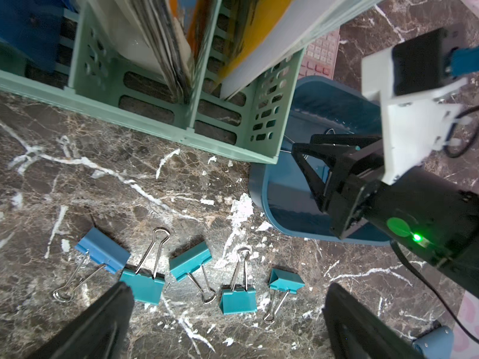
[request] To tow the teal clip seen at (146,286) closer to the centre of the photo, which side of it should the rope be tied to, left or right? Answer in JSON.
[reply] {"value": "right"}
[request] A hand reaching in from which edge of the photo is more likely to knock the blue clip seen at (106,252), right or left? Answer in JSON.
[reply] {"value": "left"}
